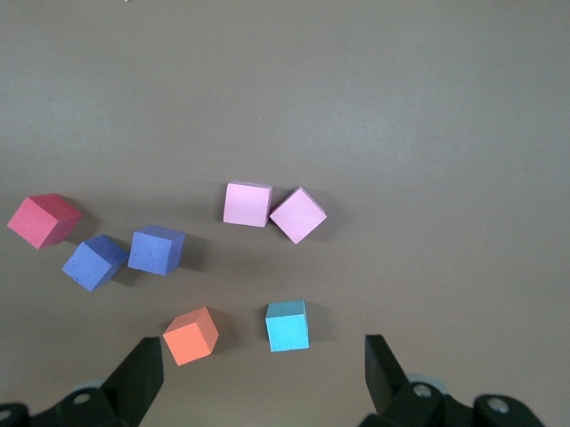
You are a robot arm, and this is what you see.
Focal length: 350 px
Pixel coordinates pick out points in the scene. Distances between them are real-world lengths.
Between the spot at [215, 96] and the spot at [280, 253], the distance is 27.4 centimeters.
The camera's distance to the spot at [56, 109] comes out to 55.4 centimeters.
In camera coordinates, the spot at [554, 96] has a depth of 52.5 centimeters.
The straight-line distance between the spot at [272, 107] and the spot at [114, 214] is 32.0 centimeters.
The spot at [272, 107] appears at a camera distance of 54.2 centimeters.
